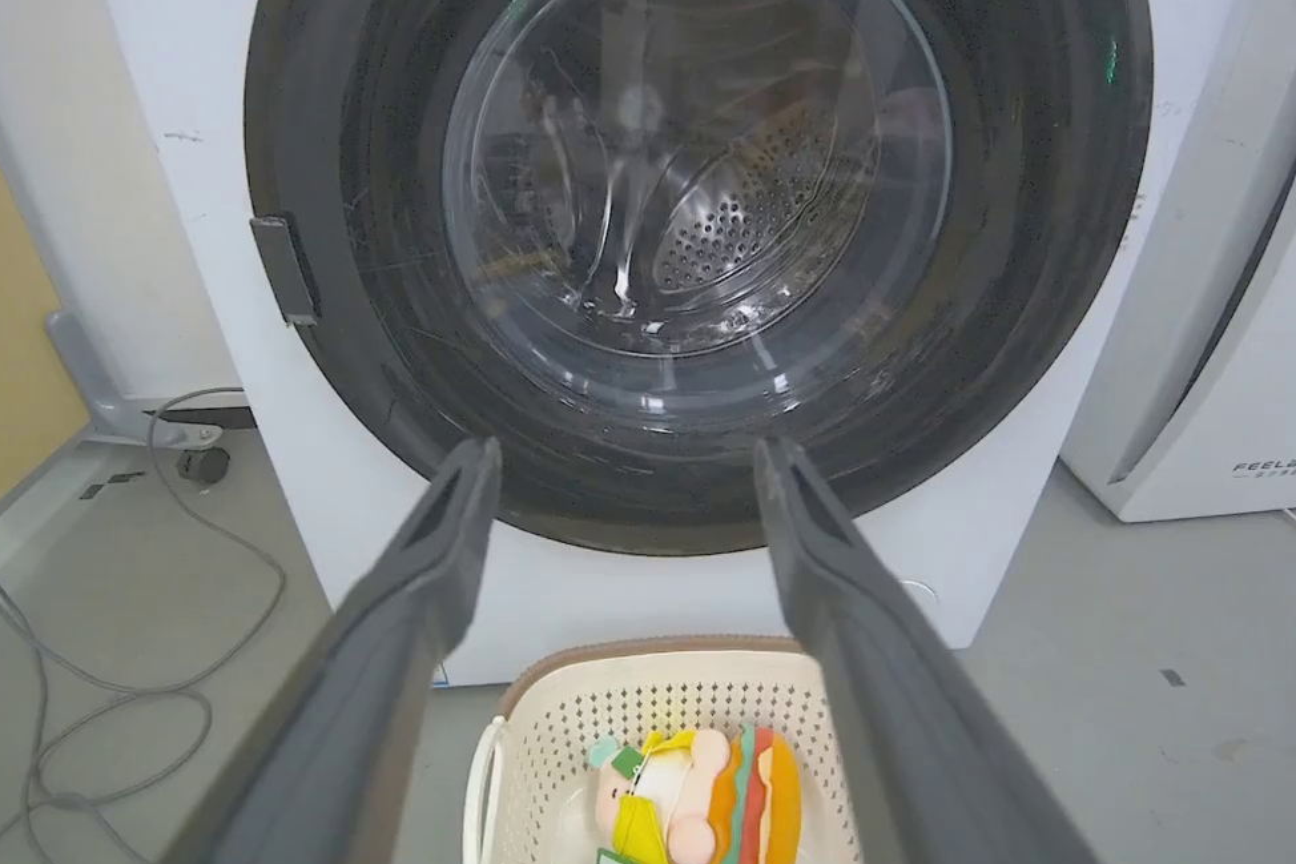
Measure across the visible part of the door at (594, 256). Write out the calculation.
Real size ≈ 46.9 cm
Opposite edges: (297, 256), (1111, 256)
Size in the image = 1111 − 297 = 814 px
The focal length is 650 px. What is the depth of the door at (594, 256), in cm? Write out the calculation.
Depth = focal length × real size ÷ size in the image = 650 × 46.9 ÷ 814 = 37.5 cm
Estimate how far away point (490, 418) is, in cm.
43.7
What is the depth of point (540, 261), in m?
0.44
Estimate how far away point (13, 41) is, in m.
0.75
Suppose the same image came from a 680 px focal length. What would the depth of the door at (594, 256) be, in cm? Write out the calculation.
Depth = focal length × real size ÷ size in the image = 680 × 46.9 ÷ 814 = 39.2 cm
